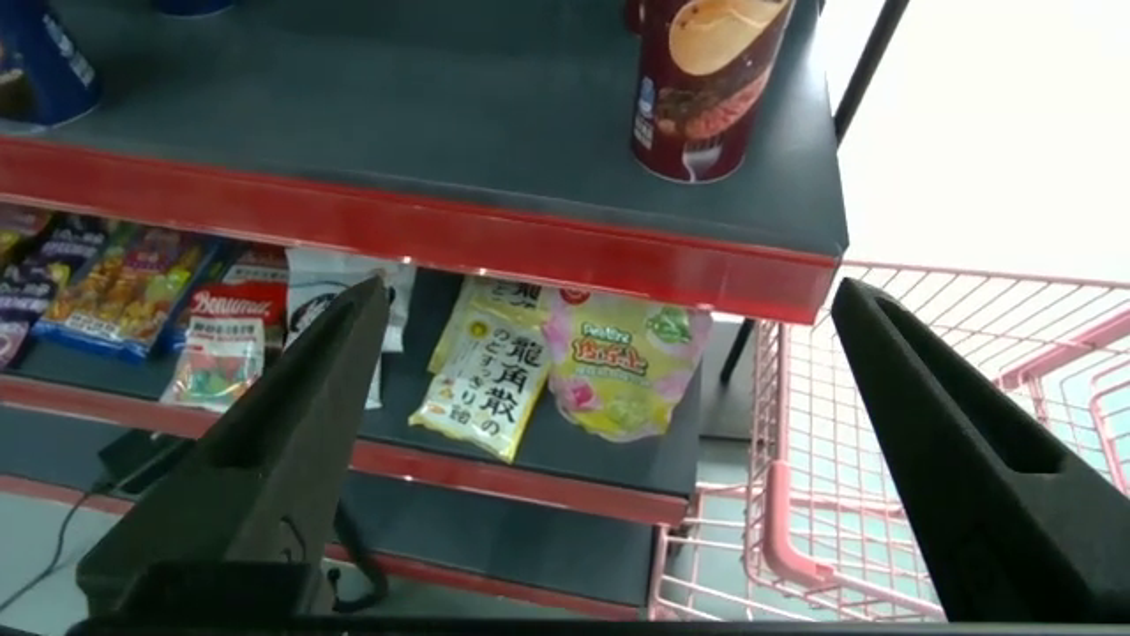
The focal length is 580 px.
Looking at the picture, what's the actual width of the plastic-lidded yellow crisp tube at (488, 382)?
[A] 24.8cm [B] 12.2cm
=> [B]
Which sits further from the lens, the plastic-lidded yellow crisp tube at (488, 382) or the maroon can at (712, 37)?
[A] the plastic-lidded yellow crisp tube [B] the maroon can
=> [A]
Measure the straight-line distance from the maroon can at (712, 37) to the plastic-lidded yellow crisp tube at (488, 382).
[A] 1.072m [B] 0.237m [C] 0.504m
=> [C]
